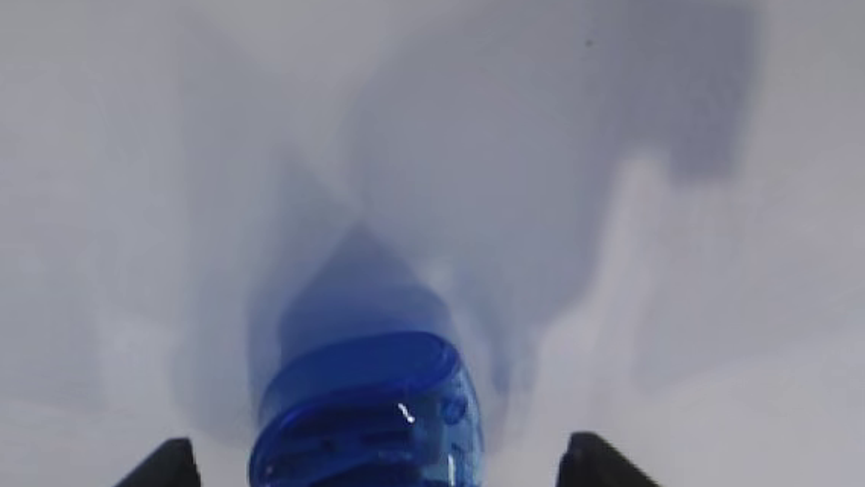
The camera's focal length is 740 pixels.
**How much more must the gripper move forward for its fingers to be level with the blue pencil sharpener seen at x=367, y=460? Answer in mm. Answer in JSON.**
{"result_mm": 7}

